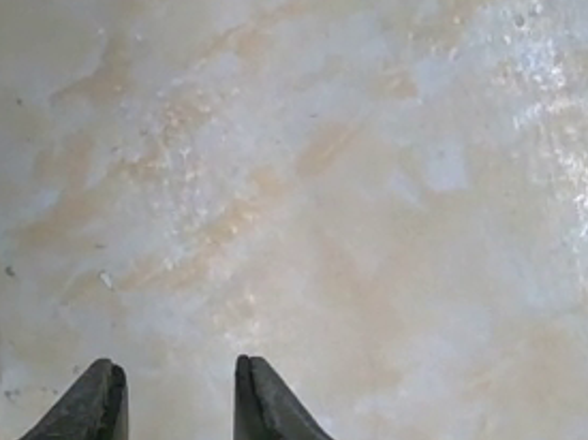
The surface at [326, 319] is at a depth of 11.0 inches.
Along the camera's viewing axis, the surface at [383, 84] is 10.3 inches out.
The depth of the surface at [368, 336] is 11.0 inches.
Relative to the camera, the surface at [405, 150] sits at a depth of 10.5 inches.
The distance between the lens and the surface at [360, 278] is 10.9 inches.
The estimated depth of the surface at [197, 423] from the camera is 11.4 inches.
